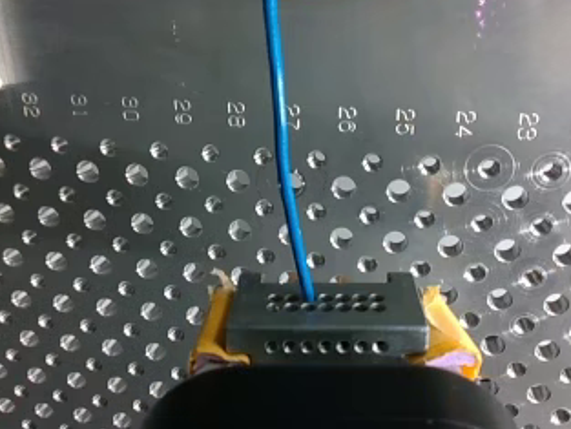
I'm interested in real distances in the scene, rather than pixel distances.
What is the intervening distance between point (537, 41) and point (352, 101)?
0.199 ft

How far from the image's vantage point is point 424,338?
0.108 m

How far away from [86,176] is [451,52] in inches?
5.66

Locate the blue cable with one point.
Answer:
(283, 150)

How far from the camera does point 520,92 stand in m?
0.176

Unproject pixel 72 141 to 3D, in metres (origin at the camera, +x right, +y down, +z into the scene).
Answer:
(-0.081, -0.028, 0.216)

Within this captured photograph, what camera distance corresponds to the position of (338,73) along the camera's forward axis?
0.187 meters

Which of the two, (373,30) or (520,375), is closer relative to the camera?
(373,30)

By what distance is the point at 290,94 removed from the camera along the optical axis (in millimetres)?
193

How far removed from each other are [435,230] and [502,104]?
0.049m

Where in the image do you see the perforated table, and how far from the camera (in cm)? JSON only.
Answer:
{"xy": [520, 267], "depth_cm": 19.6}

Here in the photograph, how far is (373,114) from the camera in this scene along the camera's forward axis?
189 millimetres

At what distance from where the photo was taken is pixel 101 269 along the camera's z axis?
23.3 centimetres

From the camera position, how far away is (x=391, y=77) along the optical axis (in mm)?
183

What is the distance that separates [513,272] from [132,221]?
0.148 meters

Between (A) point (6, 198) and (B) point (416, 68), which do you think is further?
(A) point (6, 198)

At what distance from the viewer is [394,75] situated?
183mm

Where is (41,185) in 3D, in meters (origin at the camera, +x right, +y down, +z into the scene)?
(-0.097, -0.011, 0.226)

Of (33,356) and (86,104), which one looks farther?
(33,356)
